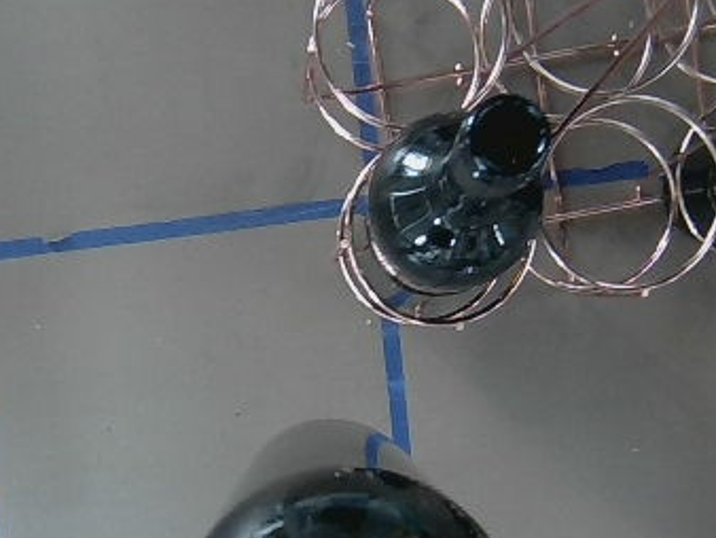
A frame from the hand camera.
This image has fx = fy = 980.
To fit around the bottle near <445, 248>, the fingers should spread 7.0 centimetres.
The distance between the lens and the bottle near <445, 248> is 38.2 centimetres.
